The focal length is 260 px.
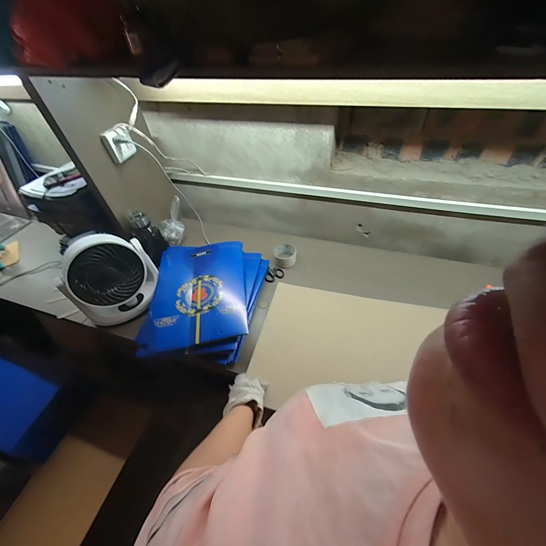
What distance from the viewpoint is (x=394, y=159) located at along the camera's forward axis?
1.020m

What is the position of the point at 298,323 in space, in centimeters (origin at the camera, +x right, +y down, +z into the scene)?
(8.9, 17.7, 89.5)

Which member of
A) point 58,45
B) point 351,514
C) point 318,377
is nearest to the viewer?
point 351,514

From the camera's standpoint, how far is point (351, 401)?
26.8cm

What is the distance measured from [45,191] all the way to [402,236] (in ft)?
4.623

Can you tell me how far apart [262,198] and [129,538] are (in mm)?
1520

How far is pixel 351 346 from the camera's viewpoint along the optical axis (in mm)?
894

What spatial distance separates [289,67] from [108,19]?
0.475m

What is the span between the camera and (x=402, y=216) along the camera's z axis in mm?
1016

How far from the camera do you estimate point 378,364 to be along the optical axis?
873 mm

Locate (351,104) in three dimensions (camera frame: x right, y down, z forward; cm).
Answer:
(21.2, -45.9, 70.2)

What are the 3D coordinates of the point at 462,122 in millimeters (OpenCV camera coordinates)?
(625, -497, 852)

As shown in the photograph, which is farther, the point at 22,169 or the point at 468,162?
the point at 22,169

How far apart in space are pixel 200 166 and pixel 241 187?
0.683 feet

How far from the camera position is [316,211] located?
44.30 inches

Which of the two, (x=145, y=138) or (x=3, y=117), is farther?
(x=3, y=117)

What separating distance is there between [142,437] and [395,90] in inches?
67.29

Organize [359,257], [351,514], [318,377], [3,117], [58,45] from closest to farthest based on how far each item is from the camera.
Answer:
[351,514] < [58,45] < [318,377] < [359,257] < [3,117]

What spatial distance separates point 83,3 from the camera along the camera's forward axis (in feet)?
1.882

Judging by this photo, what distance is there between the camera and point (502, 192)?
0.861 m

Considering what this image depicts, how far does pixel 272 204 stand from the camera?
3.857ft

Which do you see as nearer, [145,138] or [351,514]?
[351,514]

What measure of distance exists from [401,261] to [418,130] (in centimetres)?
46.3
